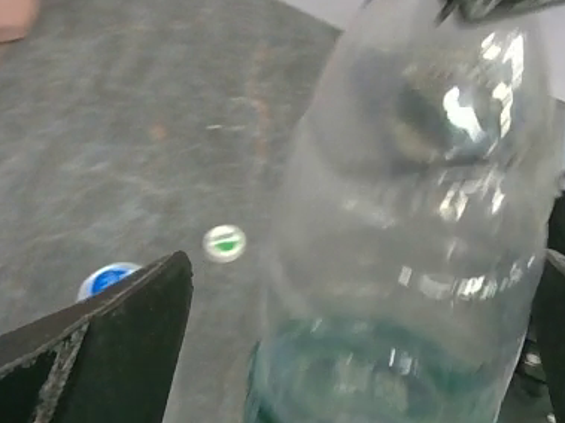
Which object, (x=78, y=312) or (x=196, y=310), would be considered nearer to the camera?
(x=78, y=312)

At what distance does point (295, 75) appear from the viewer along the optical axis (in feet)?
2.22

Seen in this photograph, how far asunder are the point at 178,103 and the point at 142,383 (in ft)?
1.72

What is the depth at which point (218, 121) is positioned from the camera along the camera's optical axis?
2.026ft

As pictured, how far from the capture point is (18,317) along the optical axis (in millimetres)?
477

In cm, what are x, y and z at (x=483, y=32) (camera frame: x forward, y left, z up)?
(9.4, -3.4, 3.1)

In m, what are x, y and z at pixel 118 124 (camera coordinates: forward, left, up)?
(0.592, 0.158, 0.085)

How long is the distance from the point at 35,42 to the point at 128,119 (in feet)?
0.44

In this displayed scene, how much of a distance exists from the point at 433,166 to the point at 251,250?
1.471ft

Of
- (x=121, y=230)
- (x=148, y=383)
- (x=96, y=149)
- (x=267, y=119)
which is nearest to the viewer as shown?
(x=148, y=383)

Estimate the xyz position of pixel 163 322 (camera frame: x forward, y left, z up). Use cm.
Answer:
(13.4, 2.6, -2.4)

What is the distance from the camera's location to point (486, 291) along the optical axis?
10.7cm

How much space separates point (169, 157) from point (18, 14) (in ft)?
0.65

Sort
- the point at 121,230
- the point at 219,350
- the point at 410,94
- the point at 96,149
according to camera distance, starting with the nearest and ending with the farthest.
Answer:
the point at 410,94 → the point at 219,350 → the point at 121,230 → the point at 96,149

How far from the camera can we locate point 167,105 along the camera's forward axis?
617mm

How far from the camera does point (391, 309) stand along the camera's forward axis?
108 millimetres

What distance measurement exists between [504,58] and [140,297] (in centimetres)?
8.3

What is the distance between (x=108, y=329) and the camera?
10.6 centimetres

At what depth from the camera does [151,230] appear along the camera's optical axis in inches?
21.14

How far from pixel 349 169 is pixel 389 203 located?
0.034 ft

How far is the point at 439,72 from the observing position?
0.10 meters

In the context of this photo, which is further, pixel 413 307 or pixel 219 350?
pixel 219 350

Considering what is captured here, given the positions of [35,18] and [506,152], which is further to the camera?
[35,18]
